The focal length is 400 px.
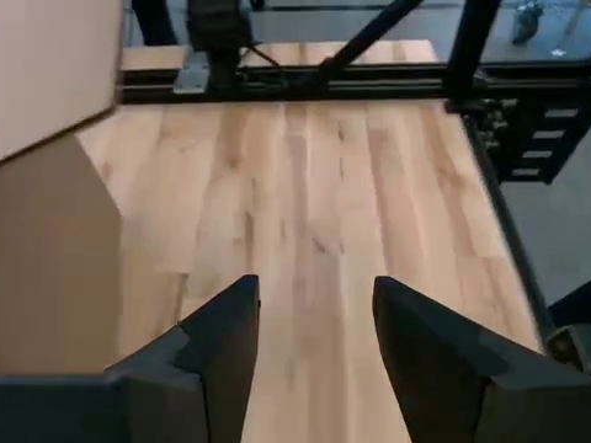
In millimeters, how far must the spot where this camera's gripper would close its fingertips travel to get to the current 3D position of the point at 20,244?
249

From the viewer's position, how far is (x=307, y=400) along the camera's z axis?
0.365 meters

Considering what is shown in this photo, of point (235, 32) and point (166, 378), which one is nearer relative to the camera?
point (166, 378)

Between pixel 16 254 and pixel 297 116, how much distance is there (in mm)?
455

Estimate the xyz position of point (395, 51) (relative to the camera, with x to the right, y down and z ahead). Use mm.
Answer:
(182, -310, 730)

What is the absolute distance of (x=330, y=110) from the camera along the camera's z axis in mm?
636

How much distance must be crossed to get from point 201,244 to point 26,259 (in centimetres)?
22.0

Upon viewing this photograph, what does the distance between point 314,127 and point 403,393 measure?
1.813ft

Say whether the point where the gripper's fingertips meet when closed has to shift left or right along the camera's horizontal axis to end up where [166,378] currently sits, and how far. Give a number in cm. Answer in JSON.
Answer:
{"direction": "left", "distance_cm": 2.5}

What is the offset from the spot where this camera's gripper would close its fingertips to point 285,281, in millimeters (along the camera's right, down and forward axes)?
(-19, 46, 334)

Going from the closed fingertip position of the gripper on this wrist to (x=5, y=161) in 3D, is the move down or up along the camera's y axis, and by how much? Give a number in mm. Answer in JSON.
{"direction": "up", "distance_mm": 41}

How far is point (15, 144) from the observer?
0.136 metres

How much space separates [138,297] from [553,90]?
66.1cm

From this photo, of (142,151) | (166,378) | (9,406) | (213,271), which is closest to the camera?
(9,406)

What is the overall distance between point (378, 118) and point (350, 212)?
0.197 meters

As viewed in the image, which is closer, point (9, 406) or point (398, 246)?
point (9, 406)

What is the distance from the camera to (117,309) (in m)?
0.425

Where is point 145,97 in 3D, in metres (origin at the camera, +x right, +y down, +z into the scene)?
(-0.246, -0.203, 0.648)

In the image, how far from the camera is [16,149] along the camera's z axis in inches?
5.27

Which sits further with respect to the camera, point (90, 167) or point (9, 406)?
point (90, 167)

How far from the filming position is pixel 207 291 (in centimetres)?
43.7

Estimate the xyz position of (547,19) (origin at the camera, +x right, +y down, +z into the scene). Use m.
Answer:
(1.375, -1.108, 2.211)

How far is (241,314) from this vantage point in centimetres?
8.0

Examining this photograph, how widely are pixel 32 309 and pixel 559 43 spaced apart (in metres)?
2.542

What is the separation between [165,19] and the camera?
34.78 inches

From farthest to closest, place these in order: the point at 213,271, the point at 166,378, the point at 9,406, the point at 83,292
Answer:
the point at 213,271, the point at 83,292, the point at 166,378, the point at 9,406

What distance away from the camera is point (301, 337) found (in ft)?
1.321
